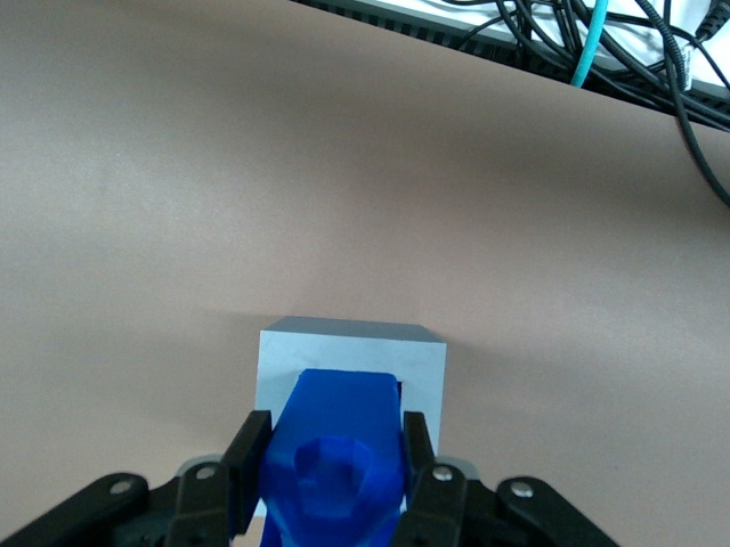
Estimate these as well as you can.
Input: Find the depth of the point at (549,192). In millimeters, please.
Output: The depth is 297 mm.
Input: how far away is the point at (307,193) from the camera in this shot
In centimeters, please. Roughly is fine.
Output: I'd estimate 29 cm.
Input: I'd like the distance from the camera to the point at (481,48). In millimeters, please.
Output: Estimated at 316 mm.
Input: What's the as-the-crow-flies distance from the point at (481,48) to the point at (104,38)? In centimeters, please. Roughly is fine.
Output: 26 cm
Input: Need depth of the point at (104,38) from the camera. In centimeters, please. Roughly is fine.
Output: Estimated at 28 cm.
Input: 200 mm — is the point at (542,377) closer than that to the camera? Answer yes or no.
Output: no
